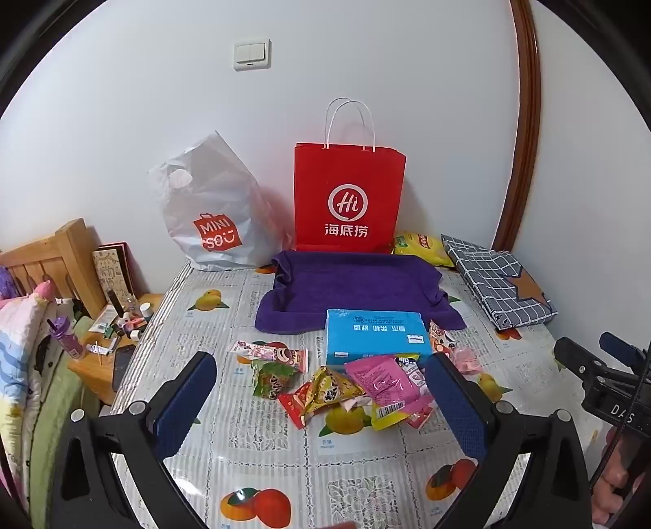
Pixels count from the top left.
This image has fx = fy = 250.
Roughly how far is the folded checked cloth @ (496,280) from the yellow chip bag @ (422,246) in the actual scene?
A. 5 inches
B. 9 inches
B
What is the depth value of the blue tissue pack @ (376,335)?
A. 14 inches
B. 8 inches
A
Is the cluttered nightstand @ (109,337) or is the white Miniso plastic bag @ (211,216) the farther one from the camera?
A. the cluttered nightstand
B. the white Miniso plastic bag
A
